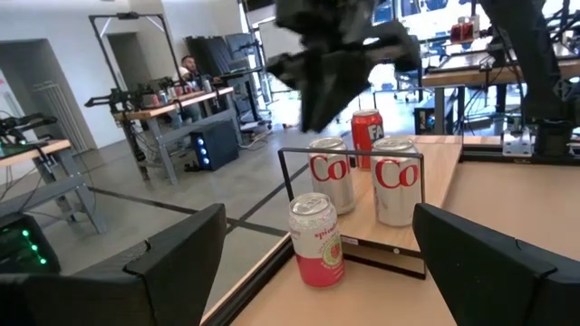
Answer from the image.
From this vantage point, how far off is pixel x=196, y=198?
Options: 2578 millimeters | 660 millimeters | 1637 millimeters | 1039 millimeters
2578 millimeters
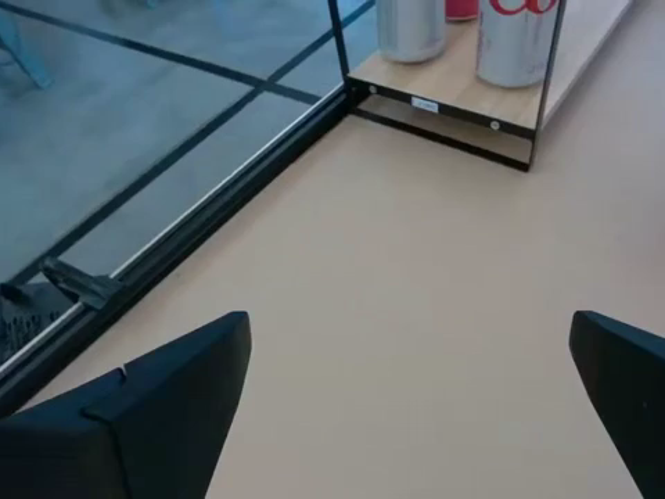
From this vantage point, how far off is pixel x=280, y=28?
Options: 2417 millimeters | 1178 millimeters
2417 millimeters
